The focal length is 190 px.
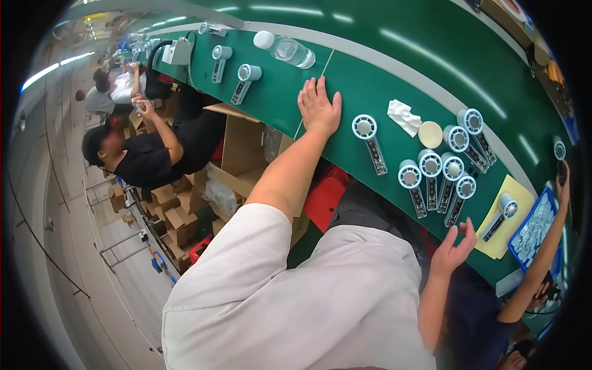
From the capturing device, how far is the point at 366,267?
0.26 metres

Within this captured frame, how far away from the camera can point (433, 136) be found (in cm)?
34.4

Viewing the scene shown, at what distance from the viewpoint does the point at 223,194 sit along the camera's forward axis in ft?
5.17

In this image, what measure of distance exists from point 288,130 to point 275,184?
12.29 inches

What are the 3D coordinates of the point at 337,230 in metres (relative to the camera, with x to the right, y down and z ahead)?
(0.120, 0.120, 0.524)

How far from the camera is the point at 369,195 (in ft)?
2.14

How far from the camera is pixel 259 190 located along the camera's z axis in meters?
0.32

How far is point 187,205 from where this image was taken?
71.74 inches

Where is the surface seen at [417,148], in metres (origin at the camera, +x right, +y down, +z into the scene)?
(0.305, -0.101, 0.394)

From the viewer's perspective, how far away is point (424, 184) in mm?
380

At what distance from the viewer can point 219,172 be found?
93.4cm

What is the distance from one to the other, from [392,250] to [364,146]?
273mm

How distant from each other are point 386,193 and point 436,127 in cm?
22.5

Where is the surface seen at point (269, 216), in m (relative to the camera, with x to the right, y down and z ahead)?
(-0.037, 0.039, 0.265)

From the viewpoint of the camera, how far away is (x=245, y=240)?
0.751ft
